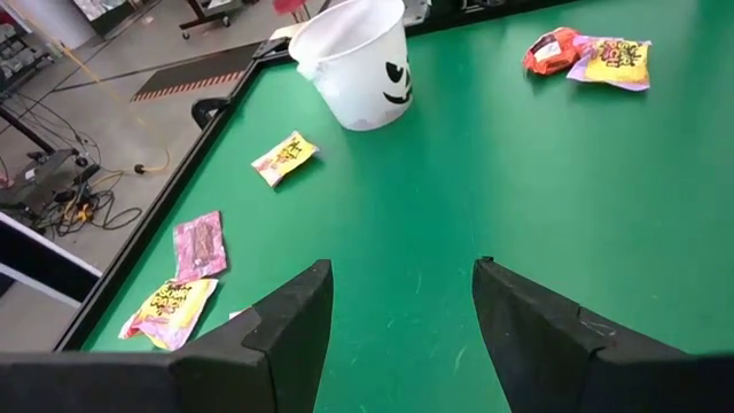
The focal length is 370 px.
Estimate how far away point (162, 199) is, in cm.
51.9
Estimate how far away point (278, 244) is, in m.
0.410
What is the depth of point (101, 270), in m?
1.953
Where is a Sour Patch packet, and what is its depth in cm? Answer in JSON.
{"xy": [197, 234], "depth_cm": 45.7}
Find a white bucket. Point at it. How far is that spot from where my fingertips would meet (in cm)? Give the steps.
Where the fingertips would meet: pixel (404, 275), depth ≈ 11.0 cm
White bucket: pixel (358, 29), depth ≈ 49.9 cm
Ahead = object depth - fingertip depth = 49.9 - 11.0 = 38.9 cm
Right of the fingertips ≈ -2.6 cm
Down from the fingertips ≈ -26.3 cm
Straight-line distance = sqrt(ahead^2 + right^2 + down^2) = sqrt(38.9^2 + (-2.6)^2 + (-26.3)^2) = 47.0 cm
